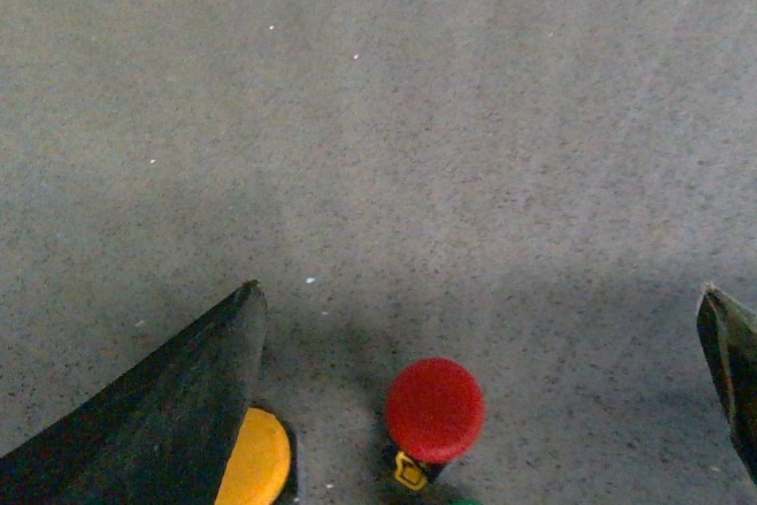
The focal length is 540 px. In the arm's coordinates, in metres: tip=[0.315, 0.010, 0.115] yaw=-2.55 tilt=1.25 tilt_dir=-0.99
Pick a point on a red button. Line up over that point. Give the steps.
Red button: pixel (435, 407)
Spot straight below the gripper: (434, 467)
Error right in the picture: about 0.000 m
Error up in the picture: about 0.019 m
Picture right, in the arm's axes = (cos(yaw), sin(yaw)) = (cos(-2.55), sin(-2.55)) = (-0.830, -0.558)
Picture up, in the arm's axes = (-sin(yaw), cos(yaw)) = (0.558, -0.830)
Move = error right * picture right + error up * picture up = 0.000 * (-0.830, -0.558) + 0.019 * (0.558, -0.830) = (0.011, -0.016) m
New position = tip + move = (0.315, 0.010) + (0.011, -0.016) = (0.326, -0.006) m
Distance to move = sqrt(0.011^2 + (-0.016)^2) = 0.019 m
Lined up before moving (within 0.02 m)? 0.019 < 0.02, so yes
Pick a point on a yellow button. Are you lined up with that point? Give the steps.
Yellow button: pixel (258, 458)
Spot straight below the gripper: (434, 467)
Error right in the picture: about -0.063 m
Error up in the picture: about 0.003 m
Picture right, in the arm's axes = (cos(yaw), sin(yaw)) = (cos(-2.55), sin(-2.55)) = (-0.830, -0.558)
Picture up, in the arm's axes = (-sin(yaw), cos(yaw)) = (0.558, -0.830)
Move = error right * picture right + error up * picture up = -0.063 * (-0.830, -0.558) + 0.003 * (0.558, -0.830) = (0.054, 0.033) m
New position = tip + move = (0.315, 0.010) + (0.054, 0.033) = (0.369, 0.043) m
Distance to move = sqrt(0.054^2 + 0.033^2) = 0.063 m
Lined up (within 0.02 m)? 0.063 >= 0.02, so no
